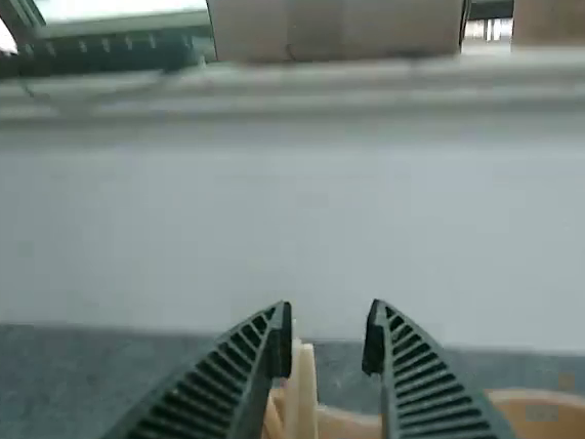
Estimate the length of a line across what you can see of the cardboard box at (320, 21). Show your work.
Actual span ~ 18.1 cm
Edges: (212, 24), (466, 17)
Apparent span = sqrt((466 - 212)**2 + (24 - 17)**2) = 254 px
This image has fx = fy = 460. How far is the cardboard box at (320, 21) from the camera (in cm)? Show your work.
Distance from the camera = focal length * actual span / apparent span = 460 * 18.1 / 254 = 32.8 cm
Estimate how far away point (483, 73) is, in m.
0.316
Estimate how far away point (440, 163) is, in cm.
37.4
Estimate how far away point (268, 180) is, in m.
0.410
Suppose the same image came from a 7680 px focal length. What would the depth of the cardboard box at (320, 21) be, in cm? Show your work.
Distance from the camera = focal length * actual span / apparent span = 7680 * 18.1 / 254 = 547.3 cm
